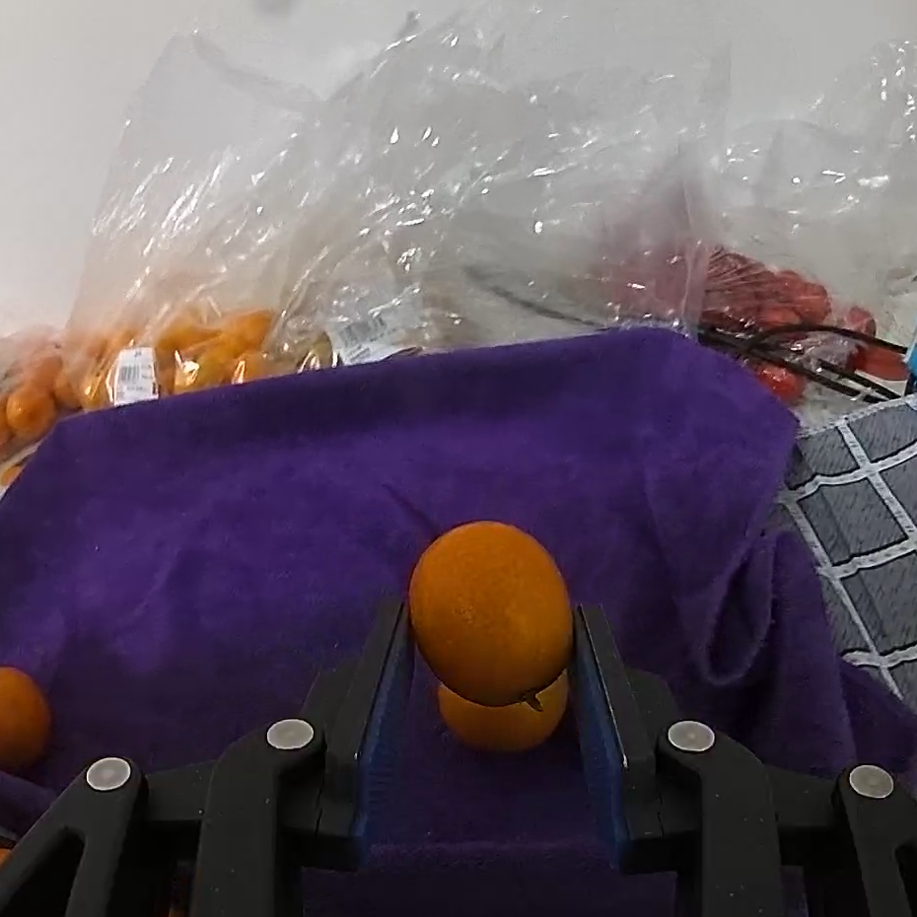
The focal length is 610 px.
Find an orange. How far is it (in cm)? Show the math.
Position in the image: (487, 594)
Opposite edges: (470, 524), (511, 703)
Size in pixels = √((511 − 470)² + (703 − 524)²) = 184 px
True size ≈ 3.4 cm
Distance = focal length × true size ÷ size in pixels = 610 × 3.4 ÷ 184 = 11.3 cm
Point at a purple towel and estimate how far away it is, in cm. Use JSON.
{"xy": [180, 558], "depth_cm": 22.9}
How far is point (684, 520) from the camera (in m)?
0.191
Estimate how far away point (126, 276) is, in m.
0.318
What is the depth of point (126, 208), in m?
0.293
